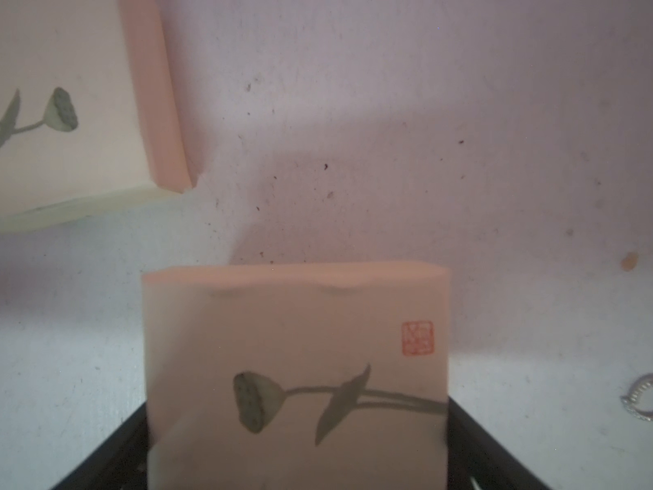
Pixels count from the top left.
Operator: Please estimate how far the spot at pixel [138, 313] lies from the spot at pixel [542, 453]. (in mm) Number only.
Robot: 214
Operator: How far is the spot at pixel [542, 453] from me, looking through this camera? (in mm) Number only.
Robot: 144
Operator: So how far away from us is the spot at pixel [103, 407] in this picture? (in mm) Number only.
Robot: 142
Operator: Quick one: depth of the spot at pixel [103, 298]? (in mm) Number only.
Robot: 139
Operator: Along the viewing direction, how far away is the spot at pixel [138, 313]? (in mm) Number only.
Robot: 139
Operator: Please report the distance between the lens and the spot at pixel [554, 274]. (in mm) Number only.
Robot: 140
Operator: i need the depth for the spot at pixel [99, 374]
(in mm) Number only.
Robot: 141
